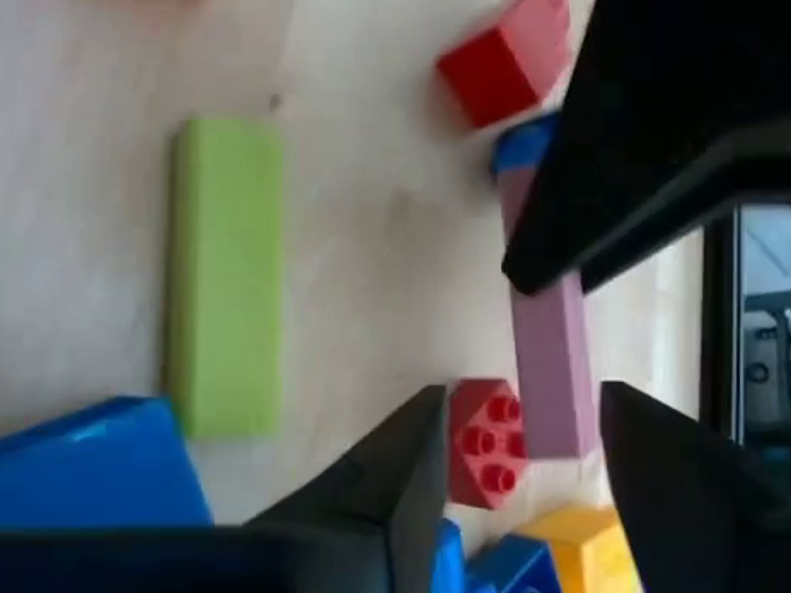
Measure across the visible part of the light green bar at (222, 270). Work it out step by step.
Actual span ≈ 7.4 cm
Edge pixels: (222, 120), (222, 438)
Span in pixels = 438 - 120 = 318 px
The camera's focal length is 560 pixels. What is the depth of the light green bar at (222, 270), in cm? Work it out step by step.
Depth = focal length × actual span / span in pixels = 560 × 7.4 / 318 = 13.0 cm
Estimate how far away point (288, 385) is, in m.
0.152
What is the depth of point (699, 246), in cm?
37.0
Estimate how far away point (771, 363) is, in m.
2.501
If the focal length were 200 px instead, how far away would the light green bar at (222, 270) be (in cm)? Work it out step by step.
Depth = focal length × actual span / span in pixels = 200 × 7.4 / 318 = 4.7 cm
